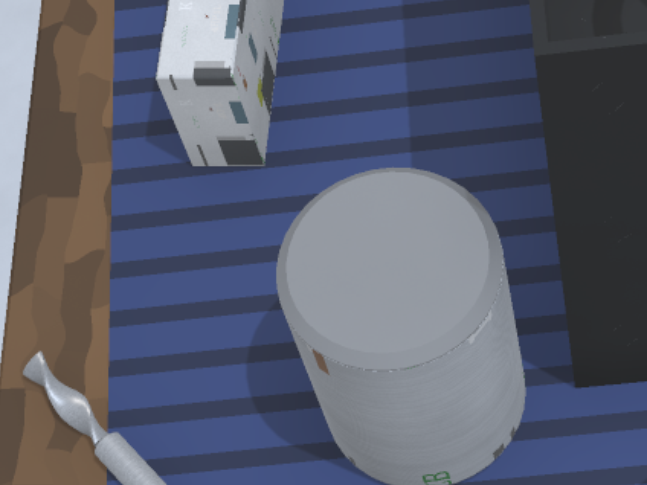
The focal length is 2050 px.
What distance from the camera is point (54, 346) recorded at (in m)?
0.793

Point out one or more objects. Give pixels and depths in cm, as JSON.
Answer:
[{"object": "can", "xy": [405, 325], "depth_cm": 64.8}, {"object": "box", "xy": [222, 32], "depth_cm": 76.8}]

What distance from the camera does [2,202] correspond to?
5.482 feet

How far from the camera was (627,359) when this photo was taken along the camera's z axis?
728 millimetres

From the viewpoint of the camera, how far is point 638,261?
663 mm

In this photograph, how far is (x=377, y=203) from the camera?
2.200 feet

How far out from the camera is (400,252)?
66.1 cm

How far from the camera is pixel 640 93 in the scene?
57.5cm

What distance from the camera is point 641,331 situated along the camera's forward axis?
2.325 feet
